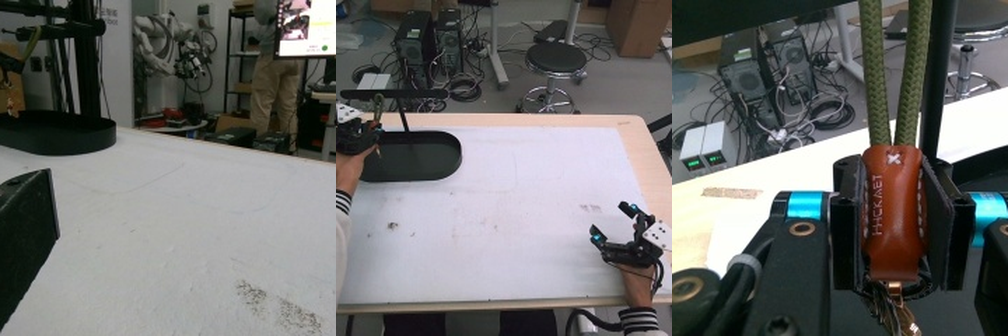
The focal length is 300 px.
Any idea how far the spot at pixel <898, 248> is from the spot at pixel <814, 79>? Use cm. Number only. 153.9
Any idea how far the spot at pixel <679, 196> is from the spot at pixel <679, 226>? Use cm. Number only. 4.3
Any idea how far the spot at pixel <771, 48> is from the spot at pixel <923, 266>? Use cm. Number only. 148.8
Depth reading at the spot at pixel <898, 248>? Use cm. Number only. 8.5
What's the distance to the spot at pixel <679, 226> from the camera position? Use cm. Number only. 30.6
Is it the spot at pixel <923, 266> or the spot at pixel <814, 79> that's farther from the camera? spot at pixel <814, 79>
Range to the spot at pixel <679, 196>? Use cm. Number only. 33.7
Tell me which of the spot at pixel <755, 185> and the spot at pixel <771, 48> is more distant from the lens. spot at pixel <771, 48>
